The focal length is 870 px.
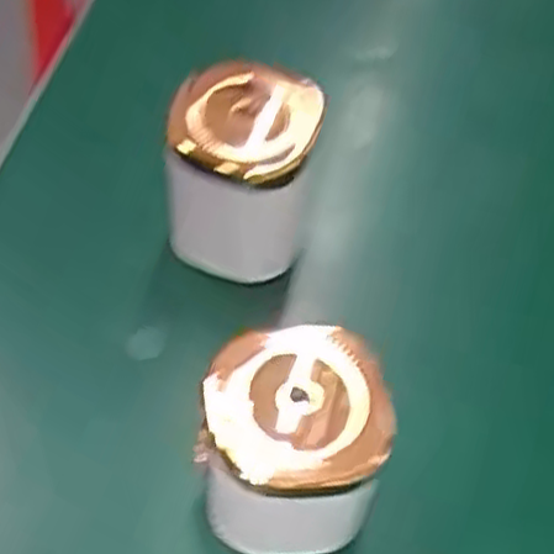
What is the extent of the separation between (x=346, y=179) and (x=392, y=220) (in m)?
0.028

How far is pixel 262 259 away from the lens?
369mm

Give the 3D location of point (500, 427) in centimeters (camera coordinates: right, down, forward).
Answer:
(9.7, 6.6, 38.3)

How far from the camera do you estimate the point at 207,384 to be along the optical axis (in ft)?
0.863

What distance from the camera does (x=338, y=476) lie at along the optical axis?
25.3 centimetres

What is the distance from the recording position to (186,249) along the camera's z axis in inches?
14.72

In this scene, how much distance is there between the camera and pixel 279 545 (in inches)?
11.90

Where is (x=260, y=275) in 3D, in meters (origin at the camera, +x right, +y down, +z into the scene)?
(-0.007, -0.001, 0.371)

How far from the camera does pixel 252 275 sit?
372 mm

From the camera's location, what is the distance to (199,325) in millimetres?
377

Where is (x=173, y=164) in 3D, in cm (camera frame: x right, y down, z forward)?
(-4.0, -4.3, 33.4)

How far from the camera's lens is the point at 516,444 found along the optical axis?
0.378m

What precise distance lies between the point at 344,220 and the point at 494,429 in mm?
116

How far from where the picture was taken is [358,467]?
25.4 centimetres
